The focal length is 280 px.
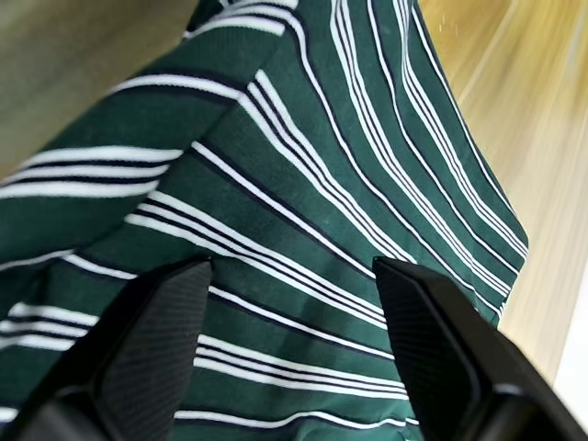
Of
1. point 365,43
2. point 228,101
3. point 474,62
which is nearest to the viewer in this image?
point 228,101

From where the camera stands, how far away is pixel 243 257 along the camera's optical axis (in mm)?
115

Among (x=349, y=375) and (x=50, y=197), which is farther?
(x=349, y=375)

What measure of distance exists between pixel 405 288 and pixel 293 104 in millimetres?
82

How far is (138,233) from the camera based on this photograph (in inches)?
3.65

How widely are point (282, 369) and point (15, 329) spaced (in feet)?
0.329

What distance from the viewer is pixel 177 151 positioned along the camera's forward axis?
0.092 metres

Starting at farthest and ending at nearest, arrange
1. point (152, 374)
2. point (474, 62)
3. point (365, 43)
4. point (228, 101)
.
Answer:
point (474, 62), point (365, 43), point (228, 101), point (152, 374)

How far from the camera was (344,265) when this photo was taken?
145mm

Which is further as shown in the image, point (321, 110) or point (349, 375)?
point (349, 375)

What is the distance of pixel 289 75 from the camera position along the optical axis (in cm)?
10.8

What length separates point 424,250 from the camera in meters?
0.198

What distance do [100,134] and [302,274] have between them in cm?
9.2

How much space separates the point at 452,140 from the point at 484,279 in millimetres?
142

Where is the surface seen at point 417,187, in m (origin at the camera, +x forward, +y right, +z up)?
(0.181, 0.079, 0.032)

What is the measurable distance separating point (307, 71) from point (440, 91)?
109 mm

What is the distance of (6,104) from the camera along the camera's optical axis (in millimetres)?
86

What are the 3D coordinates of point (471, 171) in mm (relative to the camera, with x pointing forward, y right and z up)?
(213, 134, 51)

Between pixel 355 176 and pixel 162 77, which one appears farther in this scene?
pixel 355 176

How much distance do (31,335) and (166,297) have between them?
5.2cm

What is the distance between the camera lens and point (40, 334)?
85 millimetres

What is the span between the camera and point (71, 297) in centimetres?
8.7

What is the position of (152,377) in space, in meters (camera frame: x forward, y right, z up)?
(0.065, -0.033, -0.032)
